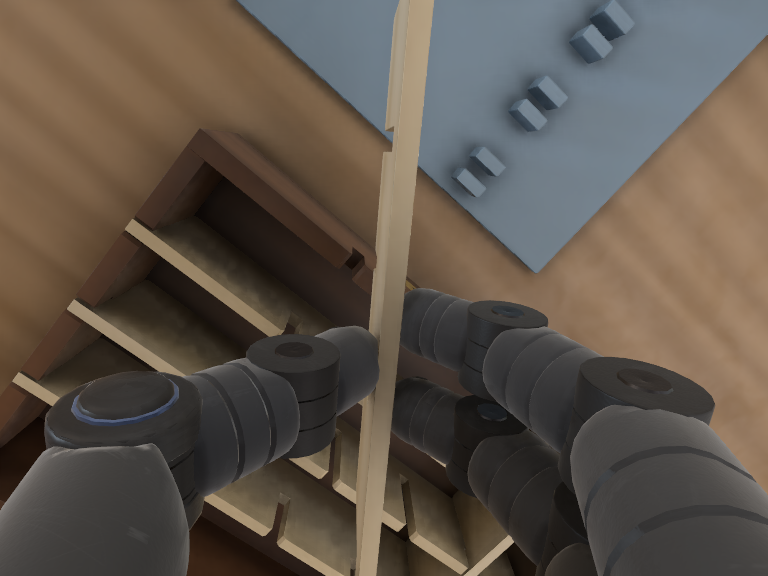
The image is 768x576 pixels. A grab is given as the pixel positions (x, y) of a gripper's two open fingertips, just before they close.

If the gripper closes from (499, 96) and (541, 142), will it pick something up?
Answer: Yes

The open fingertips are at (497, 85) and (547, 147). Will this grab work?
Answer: Yes

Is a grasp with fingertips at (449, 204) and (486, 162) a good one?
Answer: No

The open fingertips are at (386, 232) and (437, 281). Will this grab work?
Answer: No

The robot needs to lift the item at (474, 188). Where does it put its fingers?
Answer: [[439, 149], [491, 213]]

